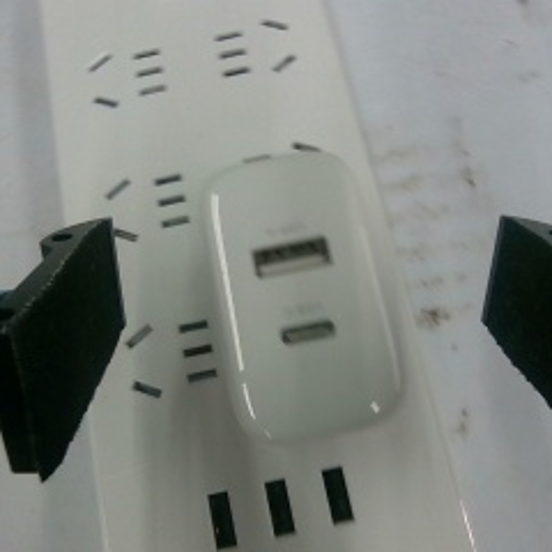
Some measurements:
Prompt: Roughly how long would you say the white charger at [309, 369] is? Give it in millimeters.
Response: Approx. 74 millimeters.

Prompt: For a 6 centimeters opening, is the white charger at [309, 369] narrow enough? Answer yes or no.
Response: Yes.

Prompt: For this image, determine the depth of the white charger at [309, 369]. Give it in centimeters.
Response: Approx. 13 centimeters.

